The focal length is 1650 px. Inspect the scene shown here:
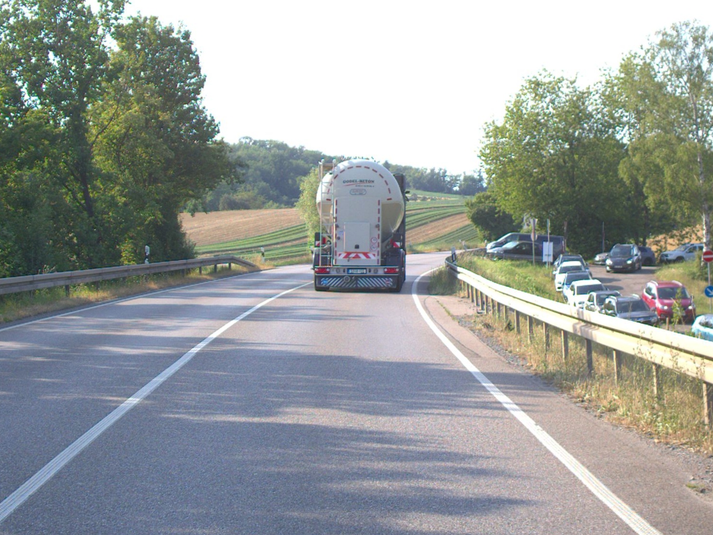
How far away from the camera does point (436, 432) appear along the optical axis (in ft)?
45.7

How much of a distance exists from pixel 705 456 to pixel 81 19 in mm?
49457

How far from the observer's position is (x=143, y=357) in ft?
73.0

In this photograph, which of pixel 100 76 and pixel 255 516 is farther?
pixel 100 76

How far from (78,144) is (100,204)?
154 inches

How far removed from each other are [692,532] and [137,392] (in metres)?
9.13

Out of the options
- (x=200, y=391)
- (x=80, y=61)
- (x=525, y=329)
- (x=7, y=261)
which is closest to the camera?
(x=200, y=391)

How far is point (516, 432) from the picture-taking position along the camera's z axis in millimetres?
14097

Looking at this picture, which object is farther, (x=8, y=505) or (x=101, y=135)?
(x=101, y=135)

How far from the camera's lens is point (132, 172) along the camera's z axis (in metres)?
66.1

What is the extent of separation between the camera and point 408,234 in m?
50.4

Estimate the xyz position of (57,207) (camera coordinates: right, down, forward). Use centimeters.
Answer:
(-905, -179, 4974)

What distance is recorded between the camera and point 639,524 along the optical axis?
9.45 m

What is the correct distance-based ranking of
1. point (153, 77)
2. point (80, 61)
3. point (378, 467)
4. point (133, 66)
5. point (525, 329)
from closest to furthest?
1. point (378, 467)
2. point (525, 329)
3. point (80, 61)
4. point (133, 66)
5. point (153, 77)

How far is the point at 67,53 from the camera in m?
56.7

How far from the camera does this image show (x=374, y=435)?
44.7 ft

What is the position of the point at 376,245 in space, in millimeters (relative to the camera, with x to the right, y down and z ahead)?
(561, -615, 46192)

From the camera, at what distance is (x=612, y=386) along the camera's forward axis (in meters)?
16.7

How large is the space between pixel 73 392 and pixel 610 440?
6202 mm

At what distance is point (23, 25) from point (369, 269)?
58.3 feet

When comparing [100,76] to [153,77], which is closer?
[100,76]

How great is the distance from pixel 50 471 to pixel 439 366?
10801mm

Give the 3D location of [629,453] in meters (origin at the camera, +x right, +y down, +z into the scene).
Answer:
(2.09, 1.41, 12.72)
